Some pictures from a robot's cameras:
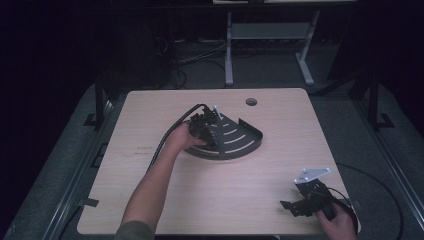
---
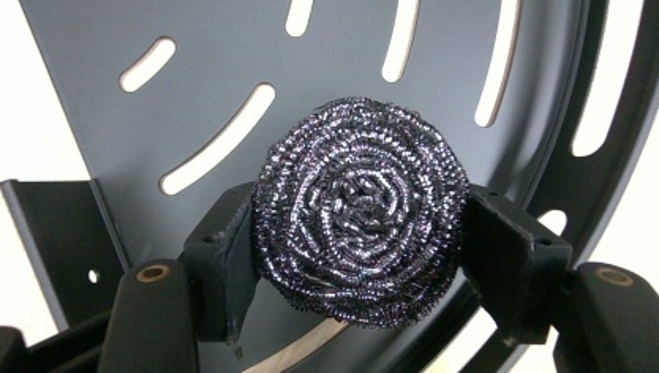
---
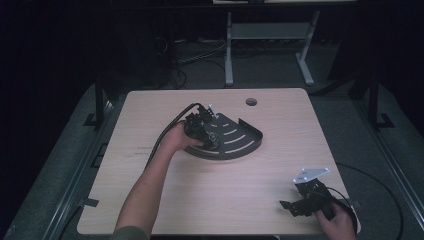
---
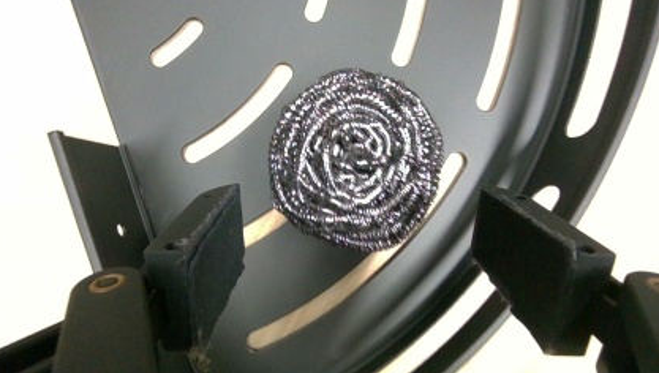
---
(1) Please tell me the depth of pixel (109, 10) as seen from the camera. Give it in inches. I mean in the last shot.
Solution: 5.4
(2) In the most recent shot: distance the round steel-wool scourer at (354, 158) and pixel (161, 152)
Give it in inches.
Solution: 3.3
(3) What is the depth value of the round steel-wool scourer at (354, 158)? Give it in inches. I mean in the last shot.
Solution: 4.0
